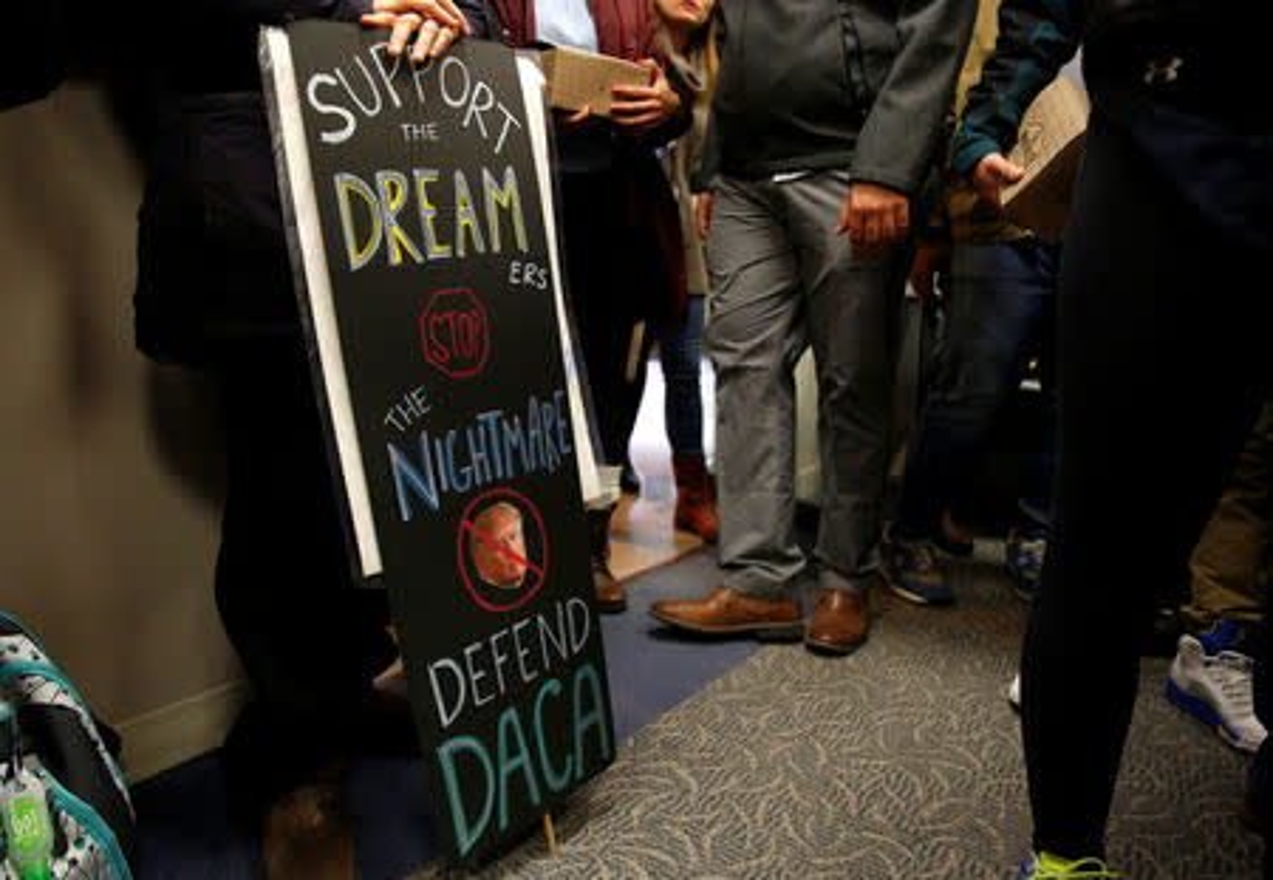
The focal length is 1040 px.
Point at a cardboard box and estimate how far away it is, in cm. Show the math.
Position in the image: (1048, 159)
Edge pixels: (1033, 230), (1065, 77)
Span in pixels = √((1065 − 1033)² + (230 − 77)²) = 156 px
Physical span ≈ 22.6 cm
Depth = focal length × physical span / span in pixels = 1040 × 22.6 / 156 = 150.7 cm
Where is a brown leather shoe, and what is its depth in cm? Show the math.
Position in the image: (734, 615)
Edge pixels: (652, 609), (801, 621)
Span in pixels = √((801 − 652)² + (621 − 609)²) = 149 px
Physical span ≈ 29.7 cm
Depth = focal length × physical span / span in pixels = 1040 × 29.7 / 149 = 207.3 cm
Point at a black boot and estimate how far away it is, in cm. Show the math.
Position in the image: (603, 564)
Edge pixels: (598, 510), (612, 612)
Span in pixels = √((612 − 598)² + (612 − 510)²) = 103 px
Physical span ≈ 22.1 cm
Depth = focal length × physical span / span in pixels = 1040 × 22.1 / 103 = 223.1 cm
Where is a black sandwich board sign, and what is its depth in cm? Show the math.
Position in the image: (448, 403)
Edge pixels: (374, 29), (533, 821)
Span in pixels = √((533 − 374)² + (821 − 29)²) = 808 px
Physical span ≈ 103.6 cm
Depth = focal length × physical span / span in pixels = 1040 × 103.6 / 808 = 133.3 cm
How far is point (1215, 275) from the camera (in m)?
0.931
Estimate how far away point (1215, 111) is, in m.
0.906
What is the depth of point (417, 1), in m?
1.295
